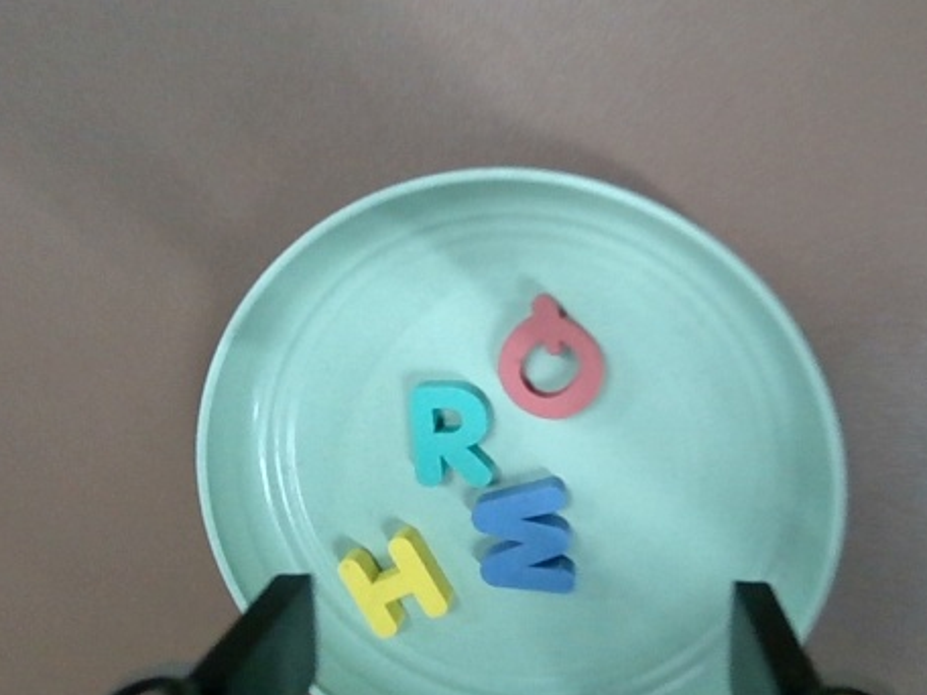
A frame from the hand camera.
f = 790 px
Seen from my wrist camera, is the mint green plate at x=700, y=468 above or below my line, and how far in inches? Answer in a sentence. Aligning the fingers with the mint green plate at x=700, y=468, as seen in the wrist camera, takes a vertical move of 0.4 in up.
Is the mint green plate at x=700, y=468 left or right of the robot hand? Answer in a sentence. Relative to my fingers, the mint green plate at x=700, y=468 is on my right.
how far till the fingertips are even with the mint green plate at x=700, y=468
(Unit: inches) Answer in a sentence. The mint green plate at x=700, y=468 lies ahead of the gripper tips, along the gripper axis, by 3.6 in.
